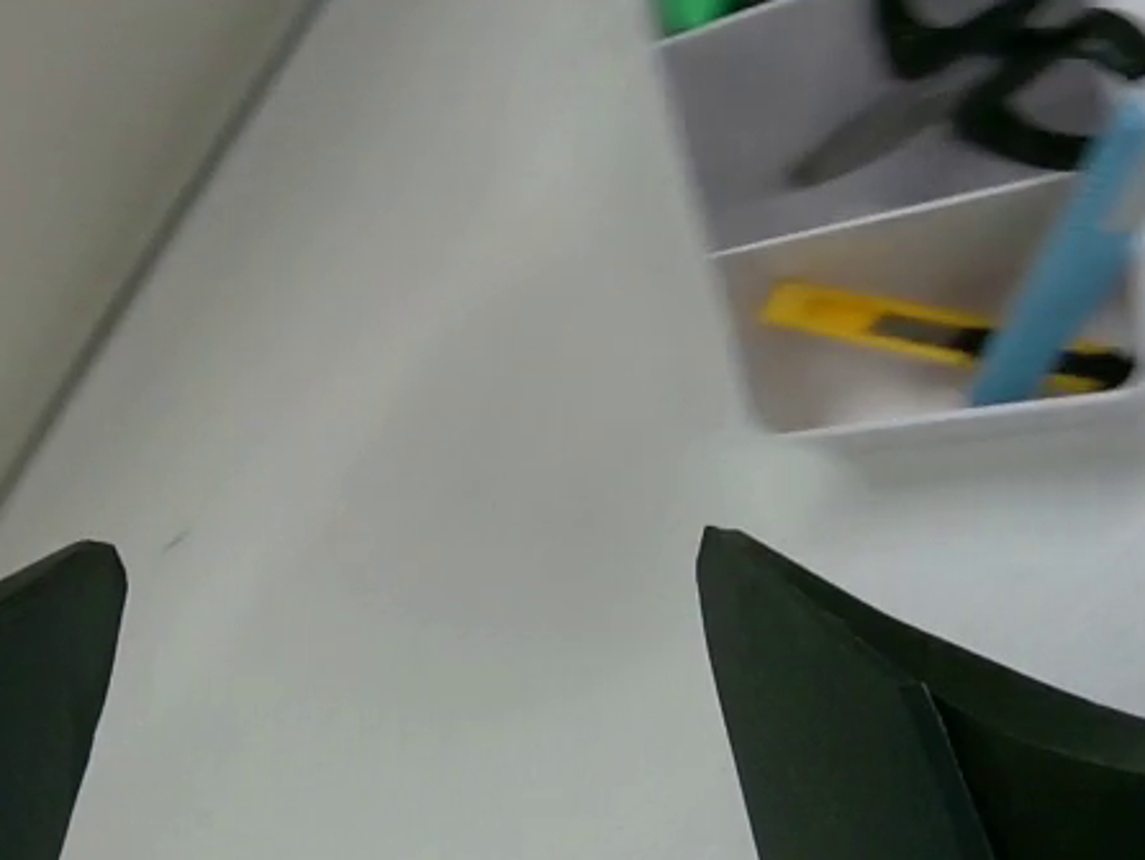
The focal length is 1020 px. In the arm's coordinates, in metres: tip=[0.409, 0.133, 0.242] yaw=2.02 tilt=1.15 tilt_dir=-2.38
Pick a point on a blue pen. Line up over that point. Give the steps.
Blue pen: at (1084, 240)
Spot straight below the gripper: (816, 584)
Error right in the image ≈ 0.087 m
Error up in the image ≈ 0.074 m
Image right, in the arm's axes = (cos(yaw), sin(yaw)) = (cos(2.02), sin(2.02)) = (-0.434, 0.901)
Image up, in the arm's axes = (-sin(yaw), cos(yaw)) = (-0.901, -0.434)
Move = error right * image right + error up * image up = 0.087 * (-0.434, 0.901) + 0.074 * (-0.901, -0.434) = (-0.104, 0.046) m
Goal = tip + move = (0.409, 0.133) + (-0.104, 0.046) = (0.305, 0.179) m
Distance to move = sqrt((-0.104)^2 + 0.046^2) = 0.114 m
Already lined up (within 0.02 m)? 0.114 >= 0.02, so no
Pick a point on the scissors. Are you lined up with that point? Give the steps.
Scissors: at (1005, 47)
Spot straight below the gripper: (816, 584)
Error right in the image ≈ 0.076 m
Error up in the image ≈ 0.123 m
Image right, in the arm's axes = (cos(yaw), sin(yaw)) = (cos(2.02), sin(2.02)) = (-0.434, 0.901)
Image up, in the arm's axes = (-sin(yaw), cos(yaw)) = (-0.901, -0.434)
Move = error right * image right + error up * image up = 0.076 * (-0.434, 0.901) + 0.123 * (-0.901, -0.434) = (-0.144, 0.015) m
Goal = tip + move = (0.409, 0.133) + (-0.144, 0.015) = (0.265, 0.148) m
Distance to move = sqrt((-0.144)^2 + 0.015^2) = 0.145 m
Lined up (within 0.02 m)? 0.145 >= 0.02, so no
